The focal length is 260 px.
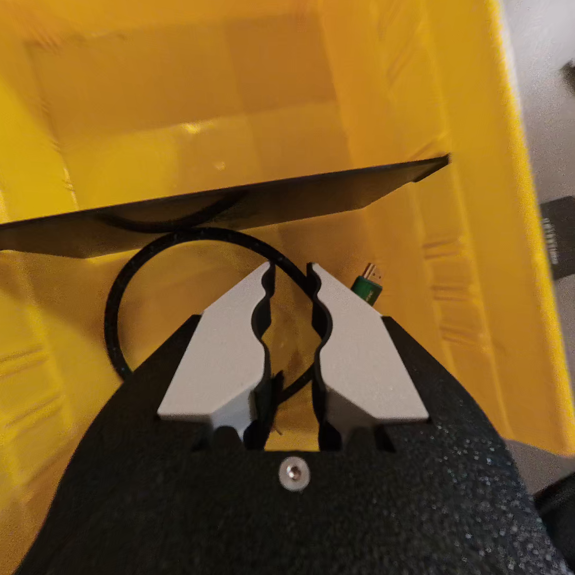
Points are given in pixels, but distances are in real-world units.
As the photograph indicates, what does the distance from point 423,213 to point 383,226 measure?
35 mm

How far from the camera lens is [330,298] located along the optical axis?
104 millimetres

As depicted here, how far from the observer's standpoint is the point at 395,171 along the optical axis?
0.117 m

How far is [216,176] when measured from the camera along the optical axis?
0.178 meters

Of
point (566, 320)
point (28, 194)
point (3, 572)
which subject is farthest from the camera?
point (566, 320)

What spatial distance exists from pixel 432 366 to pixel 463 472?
0.028 meters

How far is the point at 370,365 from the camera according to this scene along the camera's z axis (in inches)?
2.98

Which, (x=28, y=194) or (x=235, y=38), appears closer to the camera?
(x=28, y=194)

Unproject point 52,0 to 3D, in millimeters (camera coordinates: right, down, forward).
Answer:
(-126, -154, 145)

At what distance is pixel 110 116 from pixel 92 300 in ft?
0.381

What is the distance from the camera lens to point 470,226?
11.7 centimetres

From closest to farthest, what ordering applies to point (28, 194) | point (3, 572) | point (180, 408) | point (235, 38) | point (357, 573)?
point (357, 573)
point (180, 408)
point (3, 572)
point (28, 194)
point (235, 38)

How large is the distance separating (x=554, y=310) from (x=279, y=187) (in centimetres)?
11.4

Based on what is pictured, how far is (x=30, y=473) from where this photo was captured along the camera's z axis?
0.102 metres

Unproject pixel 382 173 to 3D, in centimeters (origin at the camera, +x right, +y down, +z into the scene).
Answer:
(4.2, -5.1, 11.7)

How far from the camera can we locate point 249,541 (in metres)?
0.041

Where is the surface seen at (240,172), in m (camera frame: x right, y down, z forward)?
(-0.032, -0.078, 0.179)

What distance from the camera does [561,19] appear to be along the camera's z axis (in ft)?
0.695

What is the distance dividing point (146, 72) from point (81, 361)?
0.589 feet

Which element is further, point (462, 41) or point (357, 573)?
point (462, 41)

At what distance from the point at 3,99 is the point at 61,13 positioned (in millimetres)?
64

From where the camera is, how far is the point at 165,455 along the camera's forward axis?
2.19 inches

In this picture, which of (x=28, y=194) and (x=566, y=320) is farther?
(x=566, y=320)
